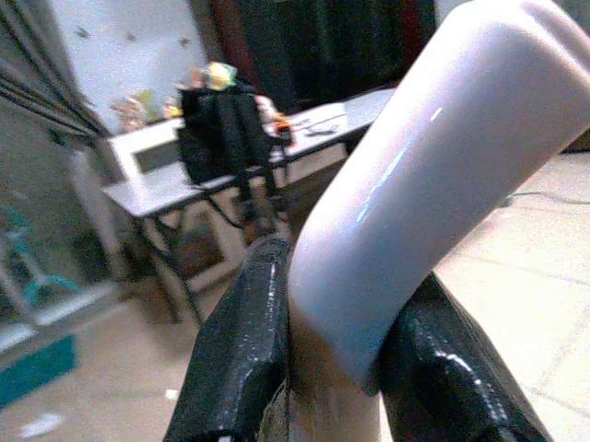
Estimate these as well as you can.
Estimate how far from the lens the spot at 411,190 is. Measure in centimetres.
About 6.0 cm.
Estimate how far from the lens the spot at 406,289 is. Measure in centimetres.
About 6.3 cm.
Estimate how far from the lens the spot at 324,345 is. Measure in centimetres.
About 6.7 cm.
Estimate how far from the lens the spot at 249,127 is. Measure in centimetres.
About 99.6 cm.
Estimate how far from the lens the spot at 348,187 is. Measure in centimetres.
About 6.6 cm.
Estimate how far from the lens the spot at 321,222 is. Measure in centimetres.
About 6.8 cm.
